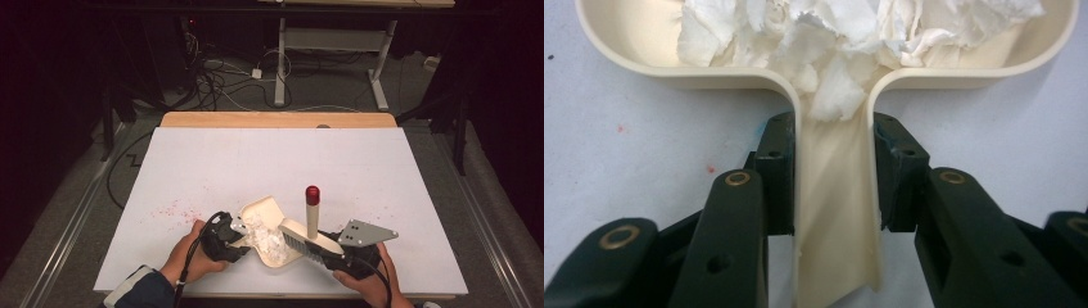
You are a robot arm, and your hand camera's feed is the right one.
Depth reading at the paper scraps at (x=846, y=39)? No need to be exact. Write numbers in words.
Nine centimetres
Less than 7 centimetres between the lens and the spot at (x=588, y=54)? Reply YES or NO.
NO
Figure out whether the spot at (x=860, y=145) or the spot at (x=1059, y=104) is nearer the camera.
The spot at (x=860, y=145)
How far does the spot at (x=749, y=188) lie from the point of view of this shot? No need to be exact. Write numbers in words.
Seven centimetres
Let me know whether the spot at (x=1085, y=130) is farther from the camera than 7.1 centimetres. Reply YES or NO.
YES
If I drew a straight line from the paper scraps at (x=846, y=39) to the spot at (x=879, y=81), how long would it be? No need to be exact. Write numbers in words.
Two centimetres
